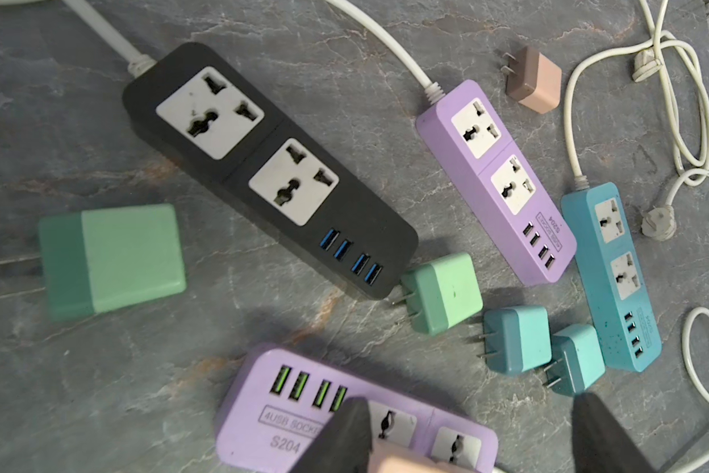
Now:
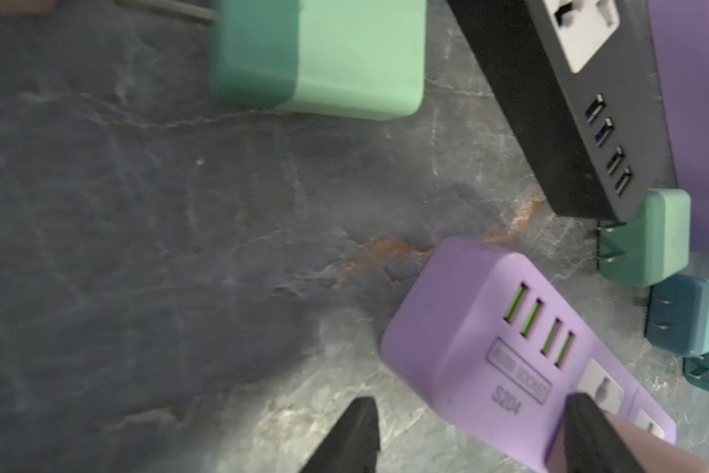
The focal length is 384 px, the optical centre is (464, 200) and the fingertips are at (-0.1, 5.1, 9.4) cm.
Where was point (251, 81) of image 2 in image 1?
[69, 313]
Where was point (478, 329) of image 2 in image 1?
[248, 404]
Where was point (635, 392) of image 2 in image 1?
[431, 415]
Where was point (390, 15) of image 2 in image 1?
[150, 247]
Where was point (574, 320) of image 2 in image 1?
[342, 378]
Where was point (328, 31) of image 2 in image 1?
[109, 272]
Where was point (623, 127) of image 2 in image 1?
[360, 240]
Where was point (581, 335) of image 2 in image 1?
[352, 386]
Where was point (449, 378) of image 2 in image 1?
[229, 439]
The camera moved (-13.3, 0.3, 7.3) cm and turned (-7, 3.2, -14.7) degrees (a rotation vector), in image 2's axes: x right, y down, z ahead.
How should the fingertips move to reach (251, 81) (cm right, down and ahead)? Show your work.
In image 1: (69, 313)
Lens distortion: small
Without the rotation = (69, 313) rotated by (7, -3.2, 14.7) degrees = (17, 159)
Shift in x = 17 − 251 = -234 px
Pixels from centre = 17 − 464 = -447 px
Depth = (focal length × move right − pixels from centre × move ahead) ÷ shift = (384 × (-13.3) − (-447) × 7.3) ÷ (-234) = (-5107.2 − (-3263.1)) ÷ (-234) = -1844.1 ÷ (-234) = 7.9 cm
Right of the camera ≈ -4.4 cm
Down from the camera ≈ -2.3 cm
Offset = (right, down, depth) − fingertips = (-4.4, -2.3, 7.9) − (-0.1, 5.1, 9.4) = (-4.3, -7.4, -1.5) cm
Between the fingers? no
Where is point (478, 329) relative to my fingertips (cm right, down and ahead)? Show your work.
In image 1: (248, 404)
Lens distortion: small
Without the rotation = (248, 404) rotated by (7, -3.2, 14.7) degrees = (191, 292)
Shift in x = 191 − 478 = -287 px
Pixels from centre = 191 − 464 = -273 px
Depth = (focal length × move right − pixels from centre × move ahead) ÷ shift = (384 × (-13.3) − (-273) × 7.3) ÷ (-287) = (-5107.2 − (-1992.9)) ÷ (-287) = -3114.3 ÷ (-287) = 10.9 cm
Right of the camera ≈ 0.4 cm
Down from the camera ≈ 3.4 cm
Offset = (right, down, depth) − fingertips = (0.4, 3.4, 10.9) − (-0.1, 5.1, 9.4) = (0.5, -1.7, 1.5) cm
Between the fingers? no
